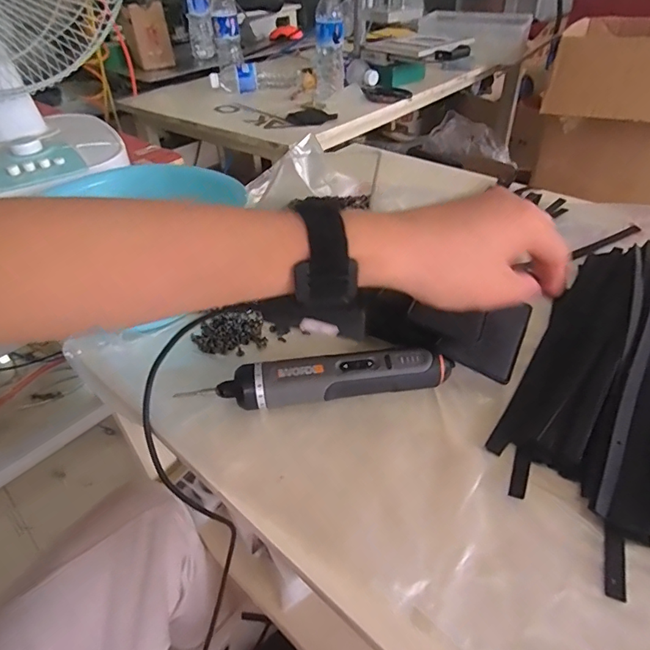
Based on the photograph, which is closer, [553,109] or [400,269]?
[400,269]

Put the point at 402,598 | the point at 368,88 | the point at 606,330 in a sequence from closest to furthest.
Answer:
the point at 402,598
the point at 606,330
the point at 368,88

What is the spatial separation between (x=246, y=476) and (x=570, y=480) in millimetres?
224

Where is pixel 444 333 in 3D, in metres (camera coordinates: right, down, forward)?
(0.096, 0.007, 0.374)

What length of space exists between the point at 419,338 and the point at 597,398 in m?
0.136

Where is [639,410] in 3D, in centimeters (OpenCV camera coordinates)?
(22.6, 6.1, 33.3)

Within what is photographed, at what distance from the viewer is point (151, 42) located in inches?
51.23

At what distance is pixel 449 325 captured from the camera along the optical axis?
372 mm

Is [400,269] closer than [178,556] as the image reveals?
Yes

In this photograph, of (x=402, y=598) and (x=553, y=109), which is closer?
(x=402, y=598)

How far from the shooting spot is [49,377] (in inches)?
59.29

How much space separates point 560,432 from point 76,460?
1268 mm

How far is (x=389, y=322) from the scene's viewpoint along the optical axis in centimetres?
38.6

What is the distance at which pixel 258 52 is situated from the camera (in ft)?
4.609

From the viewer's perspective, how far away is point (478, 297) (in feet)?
0.946

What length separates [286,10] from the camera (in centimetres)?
242.6

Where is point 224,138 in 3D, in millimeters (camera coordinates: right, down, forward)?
(-206, -383, 955)

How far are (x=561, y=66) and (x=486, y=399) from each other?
1.096 metres

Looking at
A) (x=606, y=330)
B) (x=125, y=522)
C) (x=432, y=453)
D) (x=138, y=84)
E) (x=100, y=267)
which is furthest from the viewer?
(x=138, y=84)

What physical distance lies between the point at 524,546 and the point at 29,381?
1.613 metres

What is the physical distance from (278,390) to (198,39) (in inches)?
54.98

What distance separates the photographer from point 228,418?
37.1cm

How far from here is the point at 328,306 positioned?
302mm
